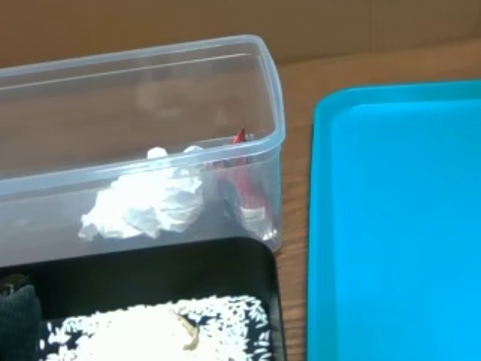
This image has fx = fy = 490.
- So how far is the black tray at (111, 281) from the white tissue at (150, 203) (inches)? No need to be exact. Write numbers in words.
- Two inches
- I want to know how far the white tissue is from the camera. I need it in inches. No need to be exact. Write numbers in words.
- Eleven inches
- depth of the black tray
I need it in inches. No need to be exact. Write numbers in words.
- Eleven inches
